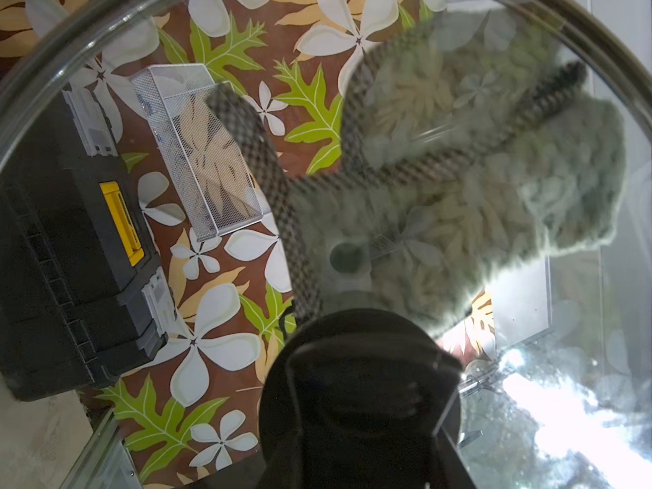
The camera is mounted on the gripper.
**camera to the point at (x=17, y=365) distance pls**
514 mm.

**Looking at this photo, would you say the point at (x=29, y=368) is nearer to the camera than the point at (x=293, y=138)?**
Yes.

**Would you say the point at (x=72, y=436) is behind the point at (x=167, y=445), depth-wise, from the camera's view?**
No.

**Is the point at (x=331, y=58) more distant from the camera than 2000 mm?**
No.

